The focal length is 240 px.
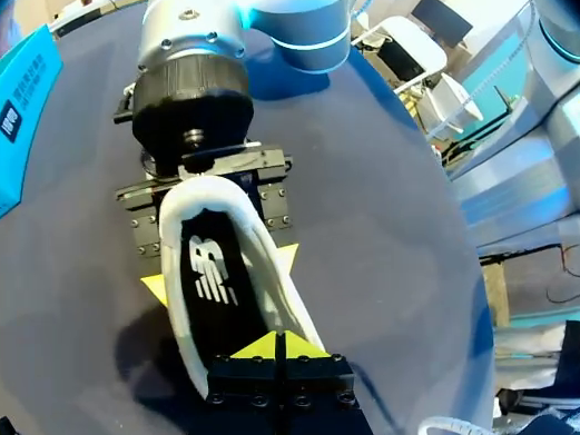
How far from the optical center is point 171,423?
0.14m

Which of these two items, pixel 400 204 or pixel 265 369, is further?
pixel 400 204

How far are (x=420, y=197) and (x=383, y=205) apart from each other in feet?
0.25

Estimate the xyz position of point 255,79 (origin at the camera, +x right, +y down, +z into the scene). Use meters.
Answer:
(-0.048, -0.203, 0.299)

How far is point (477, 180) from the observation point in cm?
51.7

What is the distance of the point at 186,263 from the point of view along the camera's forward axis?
0.492 feet

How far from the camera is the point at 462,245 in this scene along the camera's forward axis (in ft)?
0.98

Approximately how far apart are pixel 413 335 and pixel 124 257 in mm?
328

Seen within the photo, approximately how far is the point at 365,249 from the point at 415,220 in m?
0.10

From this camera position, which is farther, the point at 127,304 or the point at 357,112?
the point at 357,112

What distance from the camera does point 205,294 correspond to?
0.16m

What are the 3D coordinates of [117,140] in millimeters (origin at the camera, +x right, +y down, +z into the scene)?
(-206, -100, 218)

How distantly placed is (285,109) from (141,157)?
0.612 ft

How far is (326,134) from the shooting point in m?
0.29

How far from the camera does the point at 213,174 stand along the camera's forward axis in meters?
0.15

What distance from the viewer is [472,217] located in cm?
53.3

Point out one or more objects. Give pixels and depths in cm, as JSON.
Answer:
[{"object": "flat black insole", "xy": [210, 288], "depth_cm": 15.9}]

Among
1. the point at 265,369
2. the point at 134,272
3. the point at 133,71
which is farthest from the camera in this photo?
the point at 133,71
